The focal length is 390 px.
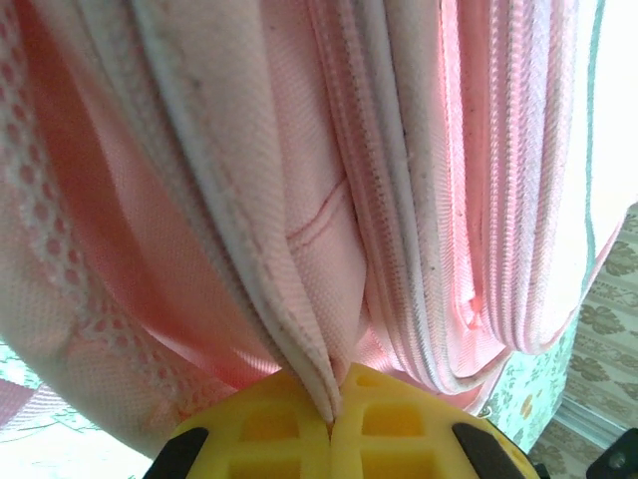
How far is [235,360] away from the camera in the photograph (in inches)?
3.66

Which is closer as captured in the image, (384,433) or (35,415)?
(384,433)

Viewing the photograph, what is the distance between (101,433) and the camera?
0.161 meters

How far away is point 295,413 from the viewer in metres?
0.070

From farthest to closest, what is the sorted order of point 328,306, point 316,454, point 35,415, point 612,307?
point 612,307
point 35,415
point 328,306
point 316,454

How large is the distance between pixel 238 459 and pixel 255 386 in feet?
0.067

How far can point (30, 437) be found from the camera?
0.144 m

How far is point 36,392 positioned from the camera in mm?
140

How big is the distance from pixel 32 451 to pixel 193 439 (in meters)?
0.132

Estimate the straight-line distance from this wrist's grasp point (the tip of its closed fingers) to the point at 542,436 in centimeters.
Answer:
94.9

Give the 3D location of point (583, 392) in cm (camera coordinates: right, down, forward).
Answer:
(53.7, 31.3, 79.0)

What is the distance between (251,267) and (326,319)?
0.075 feet

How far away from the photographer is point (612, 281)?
2.032 ft

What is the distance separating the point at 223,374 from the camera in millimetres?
94

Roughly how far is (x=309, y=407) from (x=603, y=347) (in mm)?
827

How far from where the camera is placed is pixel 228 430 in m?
0.063

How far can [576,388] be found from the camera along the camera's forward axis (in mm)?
799

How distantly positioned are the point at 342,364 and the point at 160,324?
0.138 ft

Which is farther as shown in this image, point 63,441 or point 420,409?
point 63,441

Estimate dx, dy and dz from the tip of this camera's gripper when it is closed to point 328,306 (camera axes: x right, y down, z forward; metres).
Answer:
(-0.001, -0.021, -0.017)

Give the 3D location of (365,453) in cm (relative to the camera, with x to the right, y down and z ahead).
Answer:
(0.6, 3.2, 5.8)

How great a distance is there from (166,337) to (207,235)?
4.2 cm

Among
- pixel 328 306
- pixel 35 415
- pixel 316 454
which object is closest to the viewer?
pixel 316 454

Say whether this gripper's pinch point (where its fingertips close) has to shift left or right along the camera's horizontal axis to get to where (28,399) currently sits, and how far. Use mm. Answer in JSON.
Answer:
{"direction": "left", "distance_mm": 108}

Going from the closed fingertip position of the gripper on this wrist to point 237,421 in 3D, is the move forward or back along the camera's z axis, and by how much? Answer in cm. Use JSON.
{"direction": "back", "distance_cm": 2.7}

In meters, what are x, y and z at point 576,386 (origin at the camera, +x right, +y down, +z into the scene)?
(0.526, 0.303, 0.795)

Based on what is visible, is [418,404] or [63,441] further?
[63,441]
